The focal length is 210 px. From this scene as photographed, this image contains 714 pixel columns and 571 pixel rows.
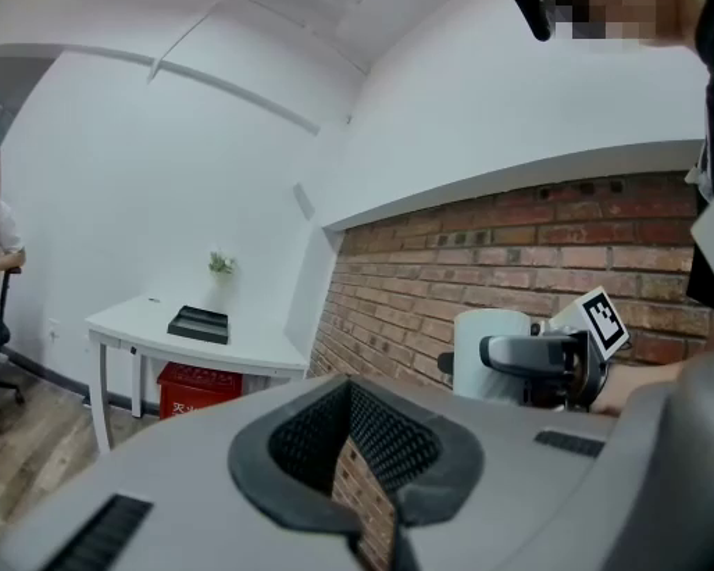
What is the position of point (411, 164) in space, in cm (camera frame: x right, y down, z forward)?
(20.0, -43.3, 67.8)

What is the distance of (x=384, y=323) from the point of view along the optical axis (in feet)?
2.677

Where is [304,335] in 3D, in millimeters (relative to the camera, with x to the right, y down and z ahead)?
(-312, 304, 1226)

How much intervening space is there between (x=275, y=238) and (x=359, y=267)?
57.4 centimetres

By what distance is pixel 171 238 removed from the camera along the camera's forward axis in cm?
89.3

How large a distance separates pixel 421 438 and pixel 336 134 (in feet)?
5.231

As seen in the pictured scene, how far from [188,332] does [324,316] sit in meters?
0.728

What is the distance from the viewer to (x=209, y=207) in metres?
0.987

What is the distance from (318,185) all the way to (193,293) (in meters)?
0.973

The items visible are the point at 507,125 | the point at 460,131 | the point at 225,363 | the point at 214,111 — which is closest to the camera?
the point at 507,125

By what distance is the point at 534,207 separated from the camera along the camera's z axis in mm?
448

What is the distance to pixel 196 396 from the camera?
676mm

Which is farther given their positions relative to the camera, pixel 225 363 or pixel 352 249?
pixel 352 249

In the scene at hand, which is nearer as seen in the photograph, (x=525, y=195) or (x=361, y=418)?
(x=361, y=418)

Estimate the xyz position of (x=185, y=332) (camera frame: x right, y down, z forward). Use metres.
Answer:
(-0.604, 0.173, 0.607)

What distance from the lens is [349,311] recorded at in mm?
1028

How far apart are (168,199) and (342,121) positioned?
4.266ft

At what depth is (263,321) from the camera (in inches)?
47.94

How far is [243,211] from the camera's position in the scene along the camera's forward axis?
1.098 m

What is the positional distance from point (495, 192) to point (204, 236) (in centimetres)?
133.7

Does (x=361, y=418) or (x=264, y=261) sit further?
(x=264, y=261)

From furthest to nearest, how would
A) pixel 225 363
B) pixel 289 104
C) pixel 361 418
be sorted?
pixel 289 104 → pixel 225 363 → pixel 361 418

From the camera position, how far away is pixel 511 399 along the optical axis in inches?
6.11
